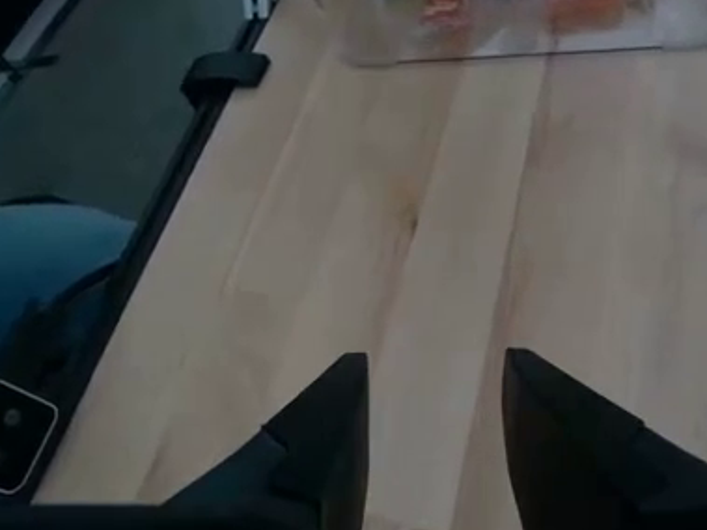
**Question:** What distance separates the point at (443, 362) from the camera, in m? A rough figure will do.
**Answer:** 0.26 meters.

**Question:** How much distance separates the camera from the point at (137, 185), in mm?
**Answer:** Looks like 1686 millimeters.

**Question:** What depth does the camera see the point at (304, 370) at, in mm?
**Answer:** Somewhere near 275 millimeters.

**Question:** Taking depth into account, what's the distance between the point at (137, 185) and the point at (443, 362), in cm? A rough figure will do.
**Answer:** approx 159 centimeters

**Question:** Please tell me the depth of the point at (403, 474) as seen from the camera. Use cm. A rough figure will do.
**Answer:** Somewhere near 24 centimeters.

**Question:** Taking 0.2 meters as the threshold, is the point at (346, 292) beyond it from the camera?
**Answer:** yes

